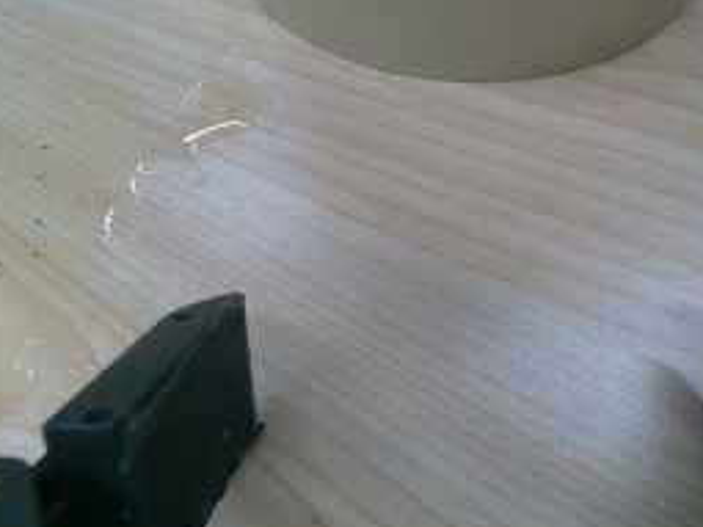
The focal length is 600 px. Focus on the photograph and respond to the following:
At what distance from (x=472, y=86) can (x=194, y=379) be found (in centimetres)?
10.0

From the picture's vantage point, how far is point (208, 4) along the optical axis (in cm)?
16.4

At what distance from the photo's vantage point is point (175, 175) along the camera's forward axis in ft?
0.441

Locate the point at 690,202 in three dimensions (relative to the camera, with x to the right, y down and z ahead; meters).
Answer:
(0.070, -0.013, 0.117)

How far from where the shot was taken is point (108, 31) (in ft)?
0.529

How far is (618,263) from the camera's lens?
0.112 meters

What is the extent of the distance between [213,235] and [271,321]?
0.024m

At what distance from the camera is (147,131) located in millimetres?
142

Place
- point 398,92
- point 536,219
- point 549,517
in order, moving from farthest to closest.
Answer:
point 398,92, point 536,219, point 549,517

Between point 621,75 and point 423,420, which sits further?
point 621,75

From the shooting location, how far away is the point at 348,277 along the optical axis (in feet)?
0.383

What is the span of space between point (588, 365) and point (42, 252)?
0.107 m

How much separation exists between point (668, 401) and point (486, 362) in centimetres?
3.2

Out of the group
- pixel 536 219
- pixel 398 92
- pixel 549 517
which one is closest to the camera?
pixel 549 517

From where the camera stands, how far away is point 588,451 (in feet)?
0.310

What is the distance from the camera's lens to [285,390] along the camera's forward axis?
0.349ft

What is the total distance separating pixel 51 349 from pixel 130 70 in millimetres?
72

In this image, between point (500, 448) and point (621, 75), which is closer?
point (500, 448)

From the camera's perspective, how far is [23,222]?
0.132 meters

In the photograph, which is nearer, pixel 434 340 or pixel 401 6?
pixel 434 340

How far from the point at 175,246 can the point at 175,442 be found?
0.065 metres

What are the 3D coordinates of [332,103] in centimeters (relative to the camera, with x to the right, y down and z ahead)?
(-0.4, -3.7, 14.1)

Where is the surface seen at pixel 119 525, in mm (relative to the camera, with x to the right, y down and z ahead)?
(-21, 25, 59)
